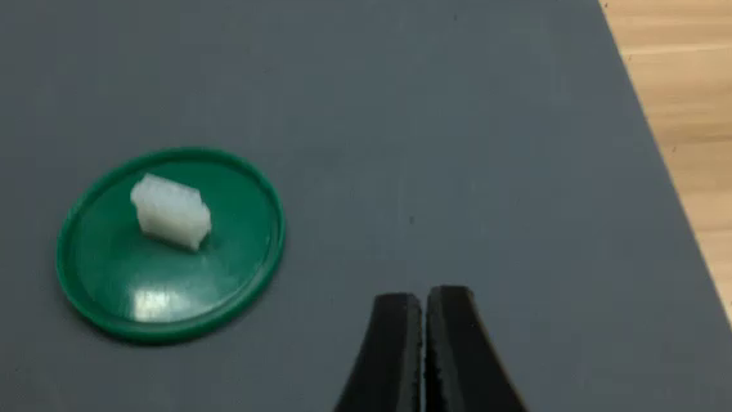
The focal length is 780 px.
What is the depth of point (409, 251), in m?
0.30
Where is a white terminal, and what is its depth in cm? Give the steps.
Location: (170, 211)
Endpoints: (130, 197), (212, 225)
Size in the image = sqrt((212 - 130)^2 + (225 - 197)^2) = 87 px
True size ≈ 3.2 cm
Distance = focal length * true size / size in the image = 780 * 3.2 / 87 = 28.7 cm
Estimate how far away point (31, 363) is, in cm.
27.7
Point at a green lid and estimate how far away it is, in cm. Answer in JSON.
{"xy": [232, 272], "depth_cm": 29.5}
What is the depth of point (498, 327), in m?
0.28
